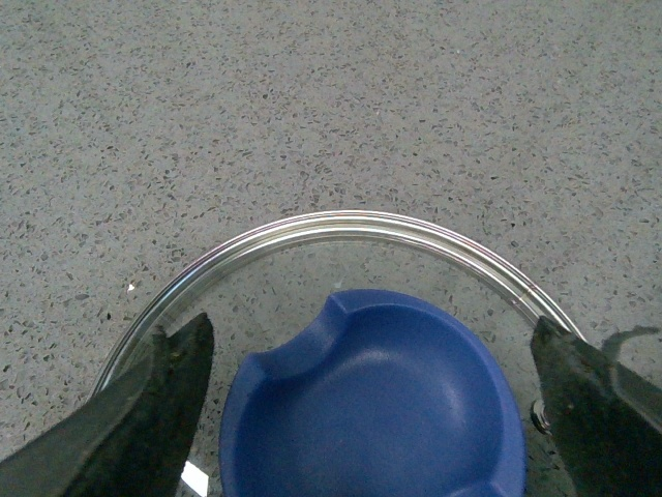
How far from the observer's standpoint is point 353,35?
0.234m

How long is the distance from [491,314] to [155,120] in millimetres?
173

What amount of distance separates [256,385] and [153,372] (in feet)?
0.066

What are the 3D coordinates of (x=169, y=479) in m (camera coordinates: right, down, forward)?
(-0.032, 0.044, 0.081)

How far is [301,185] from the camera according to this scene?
0.177m

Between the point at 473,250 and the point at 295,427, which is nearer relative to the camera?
the point at 295,427

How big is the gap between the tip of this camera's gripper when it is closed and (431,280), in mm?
59

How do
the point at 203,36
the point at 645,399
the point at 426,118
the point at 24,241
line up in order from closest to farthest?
the point at 645,399 < the point at 24,241 < the point at 426,118 < the point at 203,36

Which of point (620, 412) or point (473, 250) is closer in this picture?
point (620, 412)

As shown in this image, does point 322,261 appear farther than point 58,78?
No

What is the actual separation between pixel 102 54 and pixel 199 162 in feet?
0.339

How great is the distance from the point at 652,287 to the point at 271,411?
151mm

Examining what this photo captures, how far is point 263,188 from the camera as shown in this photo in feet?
0.578

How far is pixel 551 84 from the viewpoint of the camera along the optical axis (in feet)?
0.704

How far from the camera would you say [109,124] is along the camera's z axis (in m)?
0.196

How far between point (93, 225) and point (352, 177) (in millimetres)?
109

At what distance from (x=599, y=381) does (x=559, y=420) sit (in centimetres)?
1.8

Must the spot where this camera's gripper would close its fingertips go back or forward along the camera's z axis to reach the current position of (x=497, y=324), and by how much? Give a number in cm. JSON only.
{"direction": "forward", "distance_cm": 4.2}

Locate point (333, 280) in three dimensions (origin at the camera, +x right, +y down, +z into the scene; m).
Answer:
(0.001, 0.009, 0.153)

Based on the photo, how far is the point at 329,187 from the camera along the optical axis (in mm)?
177

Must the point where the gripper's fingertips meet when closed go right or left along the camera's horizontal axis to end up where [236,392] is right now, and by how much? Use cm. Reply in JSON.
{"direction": "left", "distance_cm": 3.0}

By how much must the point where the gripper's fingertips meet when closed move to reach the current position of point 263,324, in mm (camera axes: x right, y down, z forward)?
(-34, 6, 42)

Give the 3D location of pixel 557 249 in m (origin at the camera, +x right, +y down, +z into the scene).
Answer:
(0.090, -0.002, 0.162)

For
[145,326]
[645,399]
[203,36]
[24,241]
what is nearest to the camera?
[645,399]

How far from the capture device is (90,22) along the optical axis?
0.240m

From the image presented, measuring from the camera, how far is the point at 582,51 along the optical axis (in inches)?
9.04

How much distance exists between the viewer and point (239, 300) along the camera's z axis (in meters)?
0.148
